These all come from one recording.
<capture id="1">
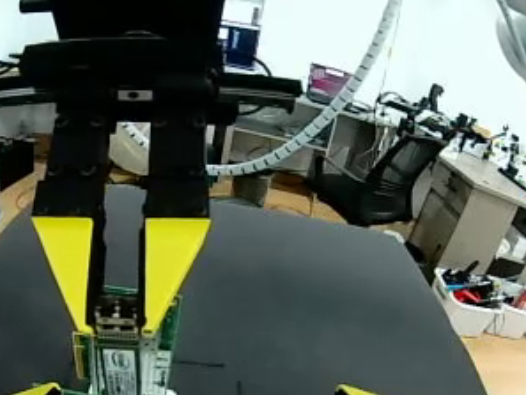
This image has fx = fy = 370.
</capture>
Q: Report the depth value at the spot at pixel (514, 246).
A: ~192.4 cm
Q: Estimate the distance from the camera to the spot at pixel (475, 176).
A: ~182.8 cm
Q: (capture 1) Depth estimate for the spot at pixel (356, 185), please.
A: ~178.3 cm
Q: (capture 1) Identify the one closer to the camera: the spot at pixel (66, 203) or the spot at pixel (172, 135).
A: The spot at pixel (66, 203)
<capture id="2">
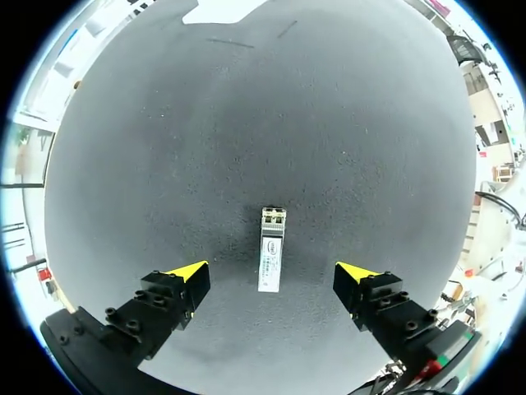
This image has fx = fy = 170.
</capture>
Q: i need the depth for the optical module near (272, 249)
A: ~10.1 cm
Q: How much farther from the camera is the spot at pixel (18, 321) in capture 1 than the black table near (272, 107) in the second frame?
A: 20.9 cm
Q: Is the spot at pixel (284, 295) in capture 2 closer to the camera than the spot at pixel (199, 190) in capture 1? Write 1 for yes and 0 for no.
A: 1
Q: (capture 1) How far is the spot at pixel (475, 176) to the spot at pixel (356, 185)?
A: ~73.1 cm
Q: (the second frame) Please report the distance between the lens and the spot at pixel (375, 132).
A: ~10.7 cm
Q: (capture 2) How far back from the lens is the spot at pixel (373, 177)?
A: ~10.8 cm
